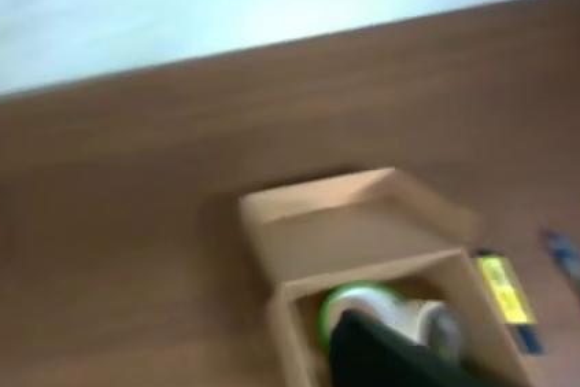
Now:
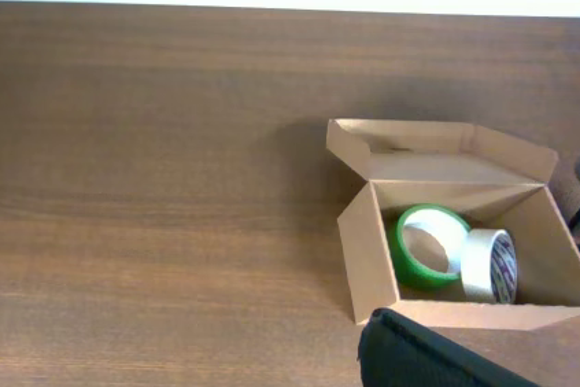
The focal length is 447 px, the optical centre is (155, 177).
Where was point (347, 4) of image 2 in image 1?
[249, 46]
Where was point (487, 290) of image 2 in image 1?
hidden
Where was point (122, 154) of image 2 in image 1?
[40, 277]
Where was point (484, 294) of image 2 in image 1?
hidden
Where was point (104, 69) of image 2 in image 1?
[9, 179]
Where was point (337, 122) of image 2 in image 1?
[246, 200]
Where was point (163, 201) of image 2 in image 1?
[88, 323]
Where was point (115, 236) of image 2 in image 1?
[44, 376]
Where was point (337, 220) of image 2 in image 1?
[270, 306]
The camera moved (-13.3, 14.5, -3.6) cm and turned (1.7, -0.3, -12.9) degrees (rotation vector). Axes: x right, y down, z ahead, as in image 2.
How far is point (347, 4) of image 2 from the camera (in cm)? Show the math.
Same point in image 1: (249, 46)
Lens distortion: small
With the camera's turn undone = (249, 46) rotated by (-1.7, 0.3, 12.9) degrees = (276, 84)
Shift in y = 84 - 4 = 80 px
Pixels from centre = 84 - 177 = -93 px
Depth = (focal length * move down - pixels from centre * move ahead) / shift = (447 * 14.5 - (-93) * (-3.6)) / 80 = (6481.5 - 334.8) / 80 = 6146.7 / 80 = 76.8 cm
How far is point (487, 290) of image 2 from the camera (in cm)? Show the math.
Same point in image 1: hidden, so can't triangulate
Depth ~ 44.8 cm
